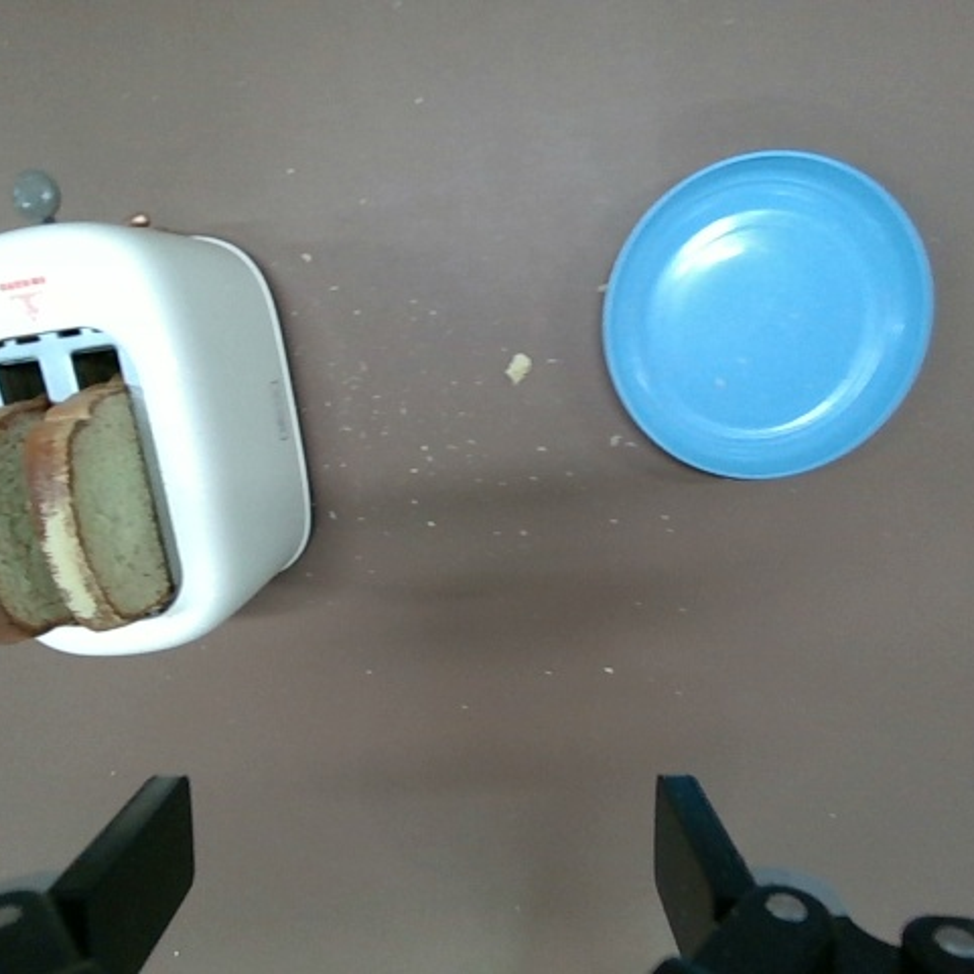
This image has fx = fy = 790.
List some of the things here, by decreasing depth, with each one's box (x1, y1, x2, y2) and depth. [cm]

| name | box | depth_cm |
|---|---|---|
| blue plate | [605, 152, 933, 479] | 49.7 |
| bread slice | [24, 377, 175, 631] | 34.5 |

